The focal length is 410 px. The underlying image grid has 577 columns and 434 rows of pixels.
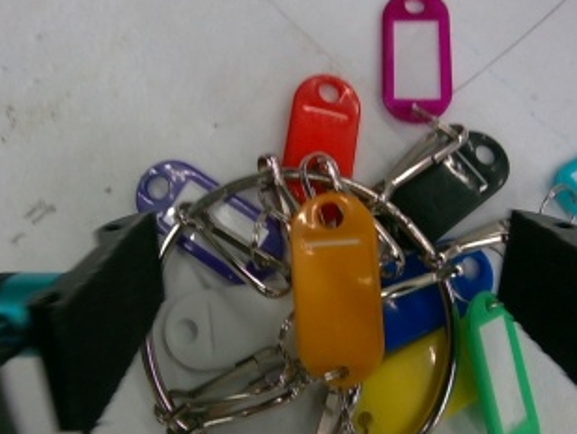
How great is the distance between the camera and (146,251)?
87mm

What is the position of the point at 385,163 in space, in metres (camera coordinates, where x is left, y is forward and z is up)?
(-0.030, 0.126, 0.016)

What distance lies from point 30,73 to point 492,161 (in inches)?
5.84

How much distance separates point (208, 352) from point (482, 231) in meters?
0.09

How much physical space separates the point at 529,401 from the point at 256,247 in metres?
0.09

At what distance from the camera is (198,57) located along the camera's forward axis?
13.2 centimetres

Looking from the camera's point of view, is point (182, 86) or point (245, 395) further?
point (182, 86)

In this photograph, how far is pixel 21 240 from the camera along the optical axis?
0.392 ft

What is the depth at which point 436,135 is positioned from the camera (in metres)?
0.12

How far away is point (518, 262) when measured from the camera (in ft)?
0.29

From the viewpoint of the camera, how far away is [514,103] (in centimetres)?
13.2

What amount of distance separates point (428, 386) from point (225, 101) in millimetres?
103

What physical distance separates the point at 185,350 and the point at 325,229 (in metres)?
0.05

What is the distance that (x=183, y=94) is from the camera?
12.9cm

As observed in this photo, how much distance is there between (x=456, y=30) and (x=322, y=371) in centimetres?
11.7

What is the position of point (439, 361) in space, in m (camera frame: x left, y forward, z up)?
(-0.041, 0.111, -0.040)

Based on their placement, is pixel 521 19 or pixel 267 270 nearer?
pixel 267 270

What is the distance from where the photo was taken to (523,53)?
135mm

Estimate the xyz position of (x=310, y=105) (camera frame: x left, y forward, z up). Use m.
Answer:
(-0.007, 0.124, 0.034)

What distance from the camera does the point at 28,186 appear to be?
0.12 m
